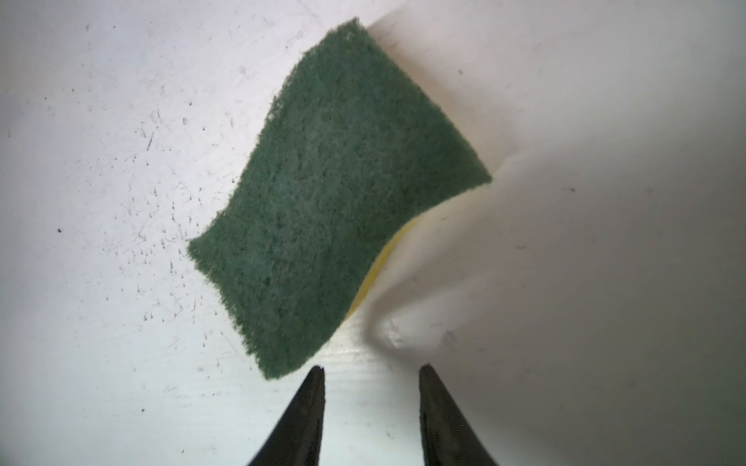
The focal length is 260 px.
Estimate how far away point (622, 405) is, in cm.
8.1
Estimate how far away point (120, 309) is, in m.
0.176
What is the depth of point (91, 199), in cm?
18.2
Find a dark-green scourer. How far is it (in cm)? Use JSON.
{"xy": [361, 156], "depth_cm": 8.4}
